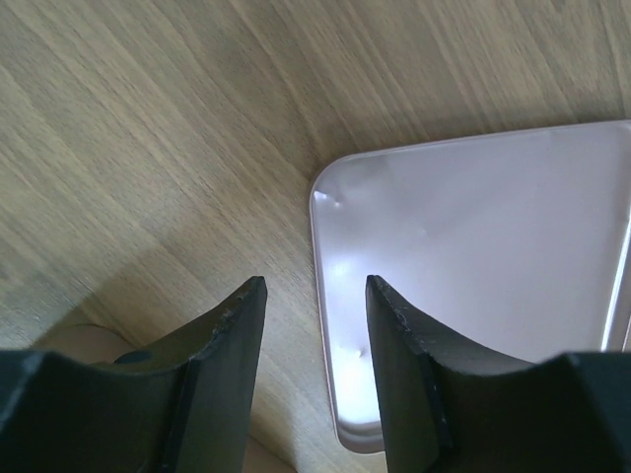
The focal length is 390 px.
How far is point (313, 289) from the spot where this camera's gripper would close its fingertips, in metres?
0.057

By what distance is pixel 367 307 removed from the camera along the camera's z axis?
0.155 metres

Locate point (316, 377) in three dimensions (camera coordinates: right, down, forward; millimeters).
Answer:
(-1, 82, 226)

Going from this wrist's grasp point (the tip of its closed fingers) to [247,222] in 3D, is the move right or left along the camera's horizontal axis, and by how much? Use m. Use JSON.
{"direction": "left", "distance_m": 0.033}

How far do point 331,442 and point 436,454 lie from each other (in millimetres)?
200

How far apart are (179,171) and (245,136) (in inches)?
1.35

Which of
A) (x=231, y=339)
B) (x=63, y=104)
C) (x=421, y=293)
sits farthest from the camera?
(x=421, y=293)

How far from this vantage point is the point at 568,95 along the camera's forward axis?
189 mm

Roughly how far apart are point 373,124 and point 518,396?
15.5 cm

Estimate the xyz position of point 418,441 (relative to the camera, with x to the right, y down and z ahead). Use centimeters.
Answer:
(2.0, 4.0, 7.6)

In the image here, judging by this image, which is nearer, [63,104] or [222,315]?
[222,315]

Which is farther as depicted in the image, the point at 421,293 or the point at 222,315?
the point at 421,293

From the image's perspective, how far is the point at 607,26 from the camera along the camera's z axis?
18.1cm

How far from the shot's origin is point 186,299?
0.197m

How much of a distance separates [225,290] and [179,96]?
0.312 feet

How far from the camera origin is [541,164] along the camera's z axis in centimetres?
20.0

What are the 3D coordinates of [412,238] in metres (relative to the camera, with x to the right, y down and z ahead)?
(0.050, 0.000, 0.204)

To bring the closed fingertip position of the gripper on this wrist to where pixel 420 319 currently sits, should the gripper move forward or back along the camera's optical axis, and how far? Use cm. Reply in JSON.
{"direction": "back", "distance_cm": 4.9}

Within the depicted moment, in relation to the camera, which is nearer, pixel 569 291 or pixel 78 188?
pixel 78 188

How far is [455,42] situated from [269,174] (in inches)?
4.08

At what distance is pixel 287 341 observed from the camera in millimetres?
215

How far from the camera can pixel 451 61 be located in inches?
6.92

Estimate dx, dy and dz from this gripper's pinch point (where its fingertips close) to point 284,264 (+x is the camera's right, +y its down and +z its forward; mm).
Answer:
(-16, -5, 49)

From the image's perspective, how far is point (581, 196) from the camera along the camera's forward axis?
0.689 feet

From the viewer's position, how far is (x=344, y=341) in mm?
220

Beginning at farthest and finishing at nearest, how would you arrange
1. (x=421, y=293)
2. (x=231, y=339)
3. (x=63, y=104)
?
(x=421, y=293) > (x=63, y=104) > (x=231, y=339)

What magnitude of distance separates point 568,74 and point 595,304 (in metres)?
0.141
